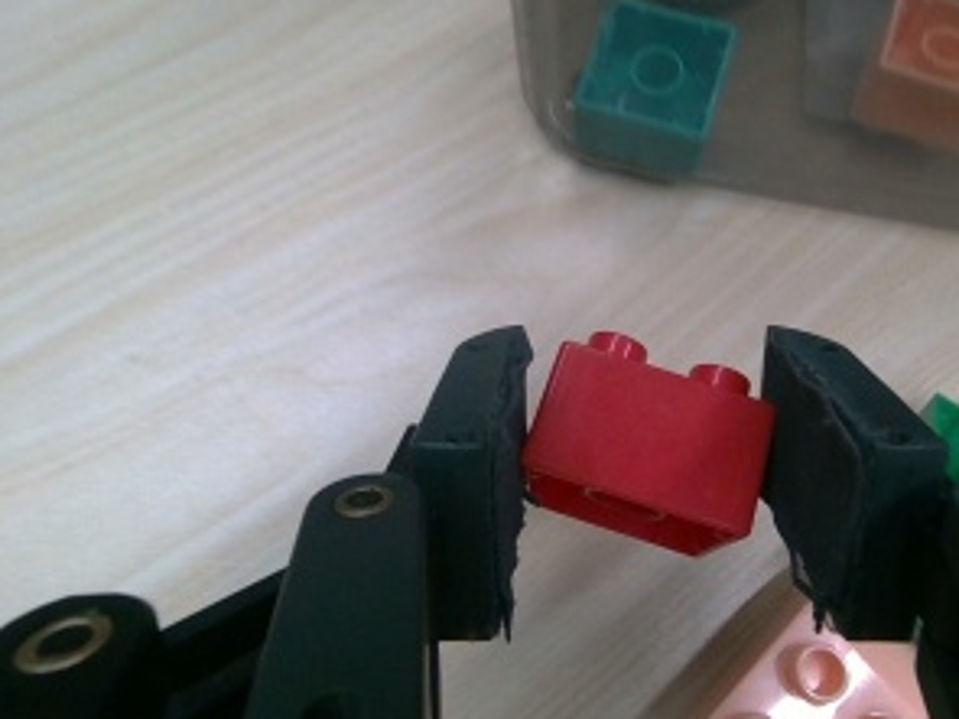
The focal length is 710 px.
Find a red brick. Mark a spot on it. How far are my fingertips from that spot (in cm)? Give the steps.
Where the fingertips would meet: at (649, 392), depth ≈ 11.2 cm
Red brick: at (645, 450), depth ≈ 9.5 cm
Forward = object depth - fingertip depth = 9.5 - 11.2 = -1.7 cm
Right of the fingertips ≈ -0.2 cm
Down from the fingertips ≈ 0.7 cm
Straight-line distance = √(forward² + right² + down²) = √((-1.7)² + (-0.2)² + 0.7²) = 1.8 cm
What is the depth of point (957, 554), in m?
0.067
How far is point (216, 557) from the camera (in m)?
0.141
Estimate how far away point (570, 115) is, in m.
0.169
